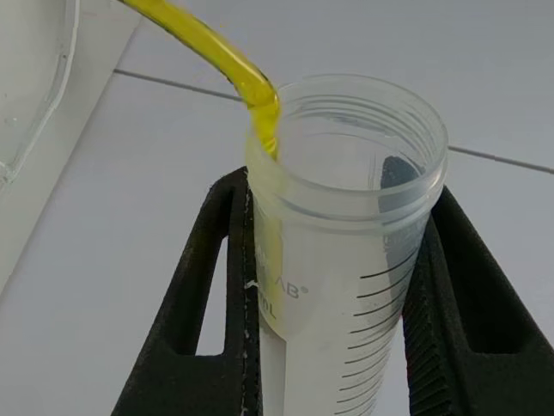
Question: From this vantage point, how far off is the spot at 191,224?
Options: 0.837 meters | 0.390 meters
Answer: 0.390 meters

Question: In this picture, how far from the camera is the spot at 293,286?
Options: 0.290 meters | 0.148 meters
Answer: 0.148 meters

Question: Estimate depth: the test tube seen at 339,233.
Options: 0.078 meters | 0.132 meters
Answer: 0.132 meters

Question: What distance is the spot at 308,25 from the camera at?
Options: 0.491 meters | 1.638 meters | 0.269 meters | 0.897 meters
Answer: 0.491 meters

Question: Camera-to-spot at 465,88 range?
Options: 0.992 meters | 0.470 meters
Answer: 0.470 meters

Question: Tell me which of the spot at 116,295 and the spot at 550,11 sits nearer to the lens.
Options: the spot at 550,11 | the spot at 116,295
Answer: the spot at 116,295

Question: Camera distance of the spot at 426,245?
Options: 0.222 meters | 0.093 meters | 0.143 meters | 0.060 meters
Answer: 0.143 meters

